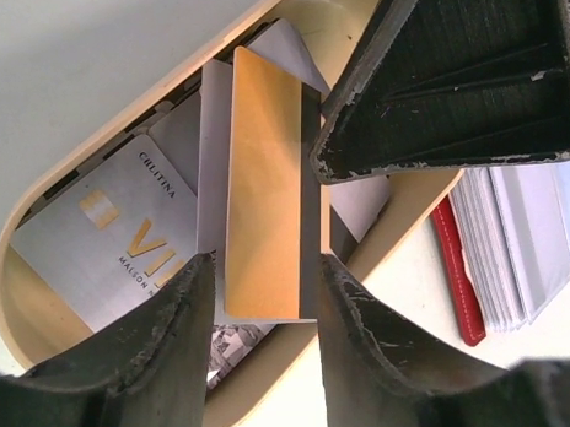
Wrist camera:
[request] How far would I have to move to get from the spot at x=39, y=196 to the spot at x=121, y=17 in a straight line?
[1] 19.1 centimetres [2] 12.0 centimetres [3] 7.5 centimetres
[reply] [3] 7.5 centimetres
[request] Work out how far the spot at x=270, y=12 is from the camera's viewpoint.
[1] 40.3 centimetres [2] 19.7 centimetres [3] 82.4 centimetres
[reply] [2] 19.7 centimetres
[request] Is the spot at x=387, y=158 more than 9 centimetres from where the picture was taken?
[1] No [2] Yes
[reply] [2] Yes
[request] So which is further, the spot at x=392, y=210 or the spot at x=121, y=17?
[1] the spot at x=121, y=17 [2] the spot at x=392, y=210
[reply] [2] the spot at x=392, y=210
